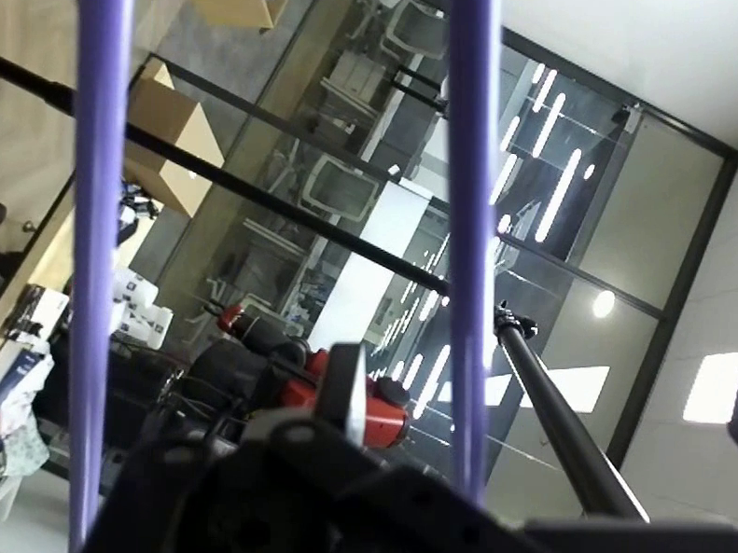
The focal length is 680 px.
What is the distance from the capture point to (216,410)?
2.188 meters

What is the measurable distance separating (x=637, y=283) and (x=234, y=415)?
2165 millimetres

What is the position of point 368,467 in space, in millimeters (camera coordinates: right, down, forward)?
(0, 30, 106)

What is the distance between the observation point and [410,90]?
4.249 m

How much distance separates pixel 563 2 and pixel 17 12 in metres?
2.084

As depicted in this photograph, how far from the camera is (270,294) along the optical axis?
4566 mm

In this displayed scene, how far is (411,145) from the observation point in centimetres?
419.1

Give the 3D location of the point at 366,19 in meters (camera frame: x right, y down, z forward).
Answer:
(-0.010, -1.637, 4.416)

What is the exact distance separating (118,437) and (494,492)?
2.486 metres

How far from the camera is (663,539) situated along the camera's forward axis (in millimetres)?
89

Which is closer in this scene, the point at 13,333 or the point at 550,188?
the point at 13,333

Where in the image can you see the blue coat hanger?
(472, 228)

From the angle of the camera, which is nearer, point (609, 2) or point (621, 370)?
point (609, 2)

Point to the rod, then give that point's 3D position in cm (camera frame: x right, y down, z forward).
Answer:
(289,210), at (-9.3, -7.9, 82.9)

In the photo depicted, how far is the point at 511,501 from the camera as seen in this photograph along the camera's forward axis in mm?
3722

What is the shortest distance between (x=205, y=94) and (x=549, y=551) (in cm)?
375.5

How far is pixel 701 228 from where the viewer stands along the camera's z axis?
10.760 feet

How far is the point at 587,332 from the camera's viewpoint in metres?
3.426

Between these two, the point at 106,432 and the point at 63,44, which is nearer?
the point at 106,432
